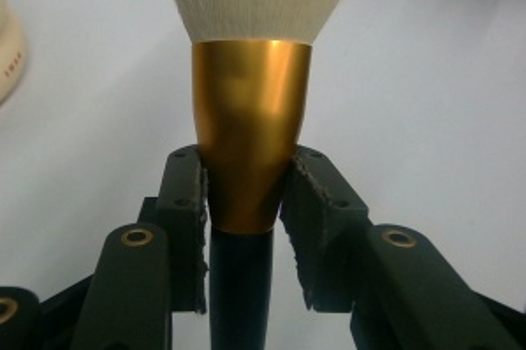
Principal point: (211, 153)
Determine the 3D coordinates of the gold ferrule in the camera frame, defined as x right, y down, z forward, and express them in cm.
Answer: 0.9, -1.8, 8.5
